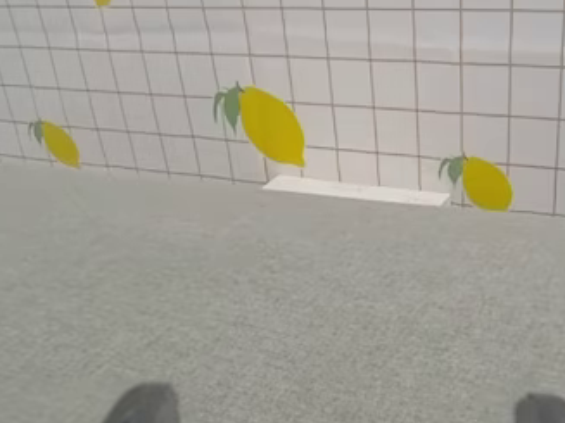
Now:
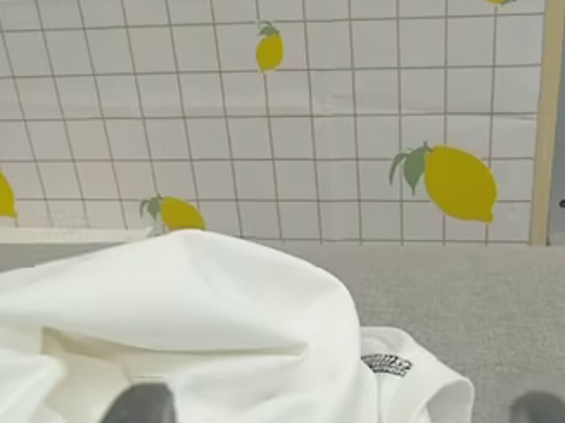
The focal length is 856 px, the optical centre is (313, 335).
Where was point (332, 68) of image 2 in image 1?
out of view
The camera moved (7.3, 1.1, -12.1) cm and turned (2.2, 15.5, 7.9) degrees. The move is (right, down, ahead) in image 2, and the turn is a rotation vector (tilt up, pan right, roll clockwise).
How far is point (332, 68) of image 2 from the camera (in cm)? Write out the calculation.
Match in image 1: out of view, so can't triangulate
Depth by eye ≈ 90.4 cm
